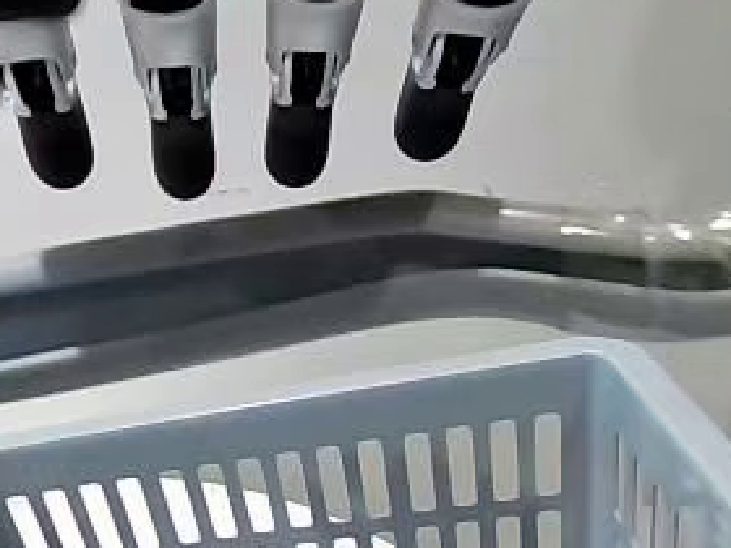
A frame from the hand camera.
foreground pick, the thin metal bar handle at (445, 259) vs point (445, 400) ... The thin metal bar handle at (445, 259)
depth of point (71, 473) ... 29.7 cm
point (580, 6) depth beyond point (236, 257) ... 39.9 cm
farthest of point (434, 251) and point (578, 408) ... Point (578, 408)
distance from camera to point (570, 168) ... 55.9 cm
